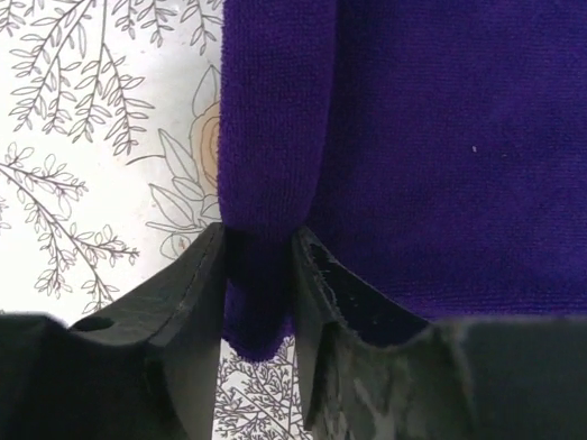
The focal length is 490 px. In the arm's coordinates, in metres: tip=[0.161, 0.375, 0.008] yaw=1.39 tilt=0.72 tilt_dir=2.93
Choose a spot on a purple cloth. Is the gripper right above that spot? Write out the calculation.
Purple cloth: at (477, 58)
Going straight down, the gripper lands at: (256, 233)
Gap right in the picture ≈ 0.064 m
Gap up in the picture ≈ 0.052 m
Picture right, in the arm's axes = (cos(yaw), sin(yaw)) = (cos(1.39), sin(1.39)) = (0.180, 0.984)
Picture up, in the arm's axes = (-sin(yaw), cos(yaw)) = (-0.984, 0.180)
Move = gap right × picture right + gap up × picture up = 0.064 × (0.180, 0.984) + 0.052 × (-0.984, 0.180) = (-0.040, 0.072) m
Goal = tip + move = (0.161, 0.375) + (-0.040, 0.072) = (0.121, 0.447) m
Distance to move = √((-0.040)² + 0.072²) = 0.082 m
Lined up (within 0.02 m)? 0.082 ≥ 0.02, so no
